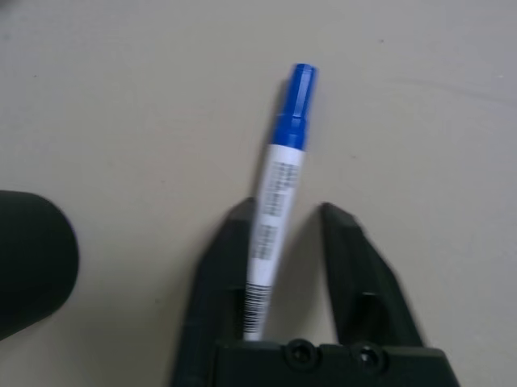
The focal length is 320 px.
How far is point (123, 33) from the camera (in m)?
0.141
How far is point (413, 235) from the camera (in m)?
0.122
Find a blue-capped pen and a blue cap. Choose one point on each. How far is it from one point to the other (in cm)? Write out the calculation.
Blue-capped pen: pixel (275, 197), depth: about 12.2 cm
Blue cap: pixel (292, 121), depth: about 12.2 cm
Gap in the image plane: about 3.0 cm
Depth gap = 12.2 - 12.2 = 0.0 cm
Straight-line distance = sqrt(gap in the image plane^2 + depth gap^2) = sqrt(3.0^2 + 0.0^2) = 3.0 cm
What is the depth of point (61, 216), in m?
0.145
